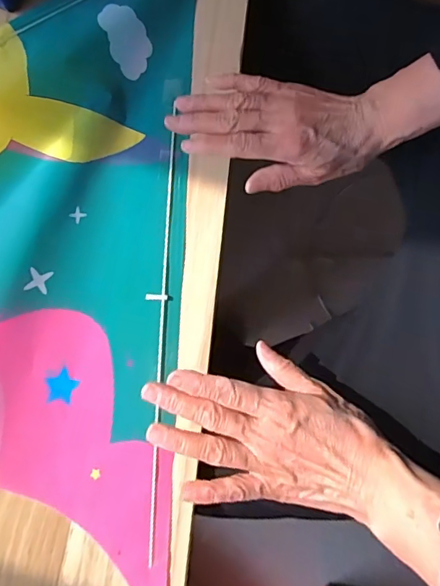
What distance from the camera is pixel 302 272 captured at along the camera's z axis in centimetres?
94.6

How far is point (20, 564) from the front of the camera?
427mm

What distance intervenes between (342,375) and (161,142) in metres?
0.248

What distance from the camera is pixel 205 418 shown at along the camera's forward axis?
0.384 metres

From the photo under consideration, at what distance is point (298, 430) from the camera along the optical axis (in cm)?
37.4

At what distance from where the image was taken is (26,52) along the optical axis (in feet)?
1.215

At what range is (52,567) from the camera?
1.414 feet

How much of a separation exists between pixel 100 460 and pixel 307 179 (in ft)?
0.892

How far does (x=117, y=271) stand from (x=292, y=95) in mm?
205

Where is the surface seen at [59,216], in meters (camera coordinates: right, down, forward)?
(-0.134, -0.069, 0.396)

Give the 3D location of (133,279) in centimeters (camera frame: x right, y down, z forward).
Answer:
(-7.2, -1.9, 41.5)

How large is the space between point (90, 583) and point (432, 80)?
0.445 metres

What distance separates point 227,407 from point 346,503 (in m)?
0.097

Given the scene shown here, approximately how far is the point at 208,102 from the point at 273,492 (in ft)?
0.933

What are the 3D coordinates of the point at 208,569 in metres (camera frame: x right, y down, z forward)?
(-0.021, 0.423, 0.981)

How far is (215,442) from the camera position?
1.263 ft

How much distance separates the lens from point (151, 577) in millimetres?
433

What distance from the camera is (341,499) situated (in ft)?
1.245
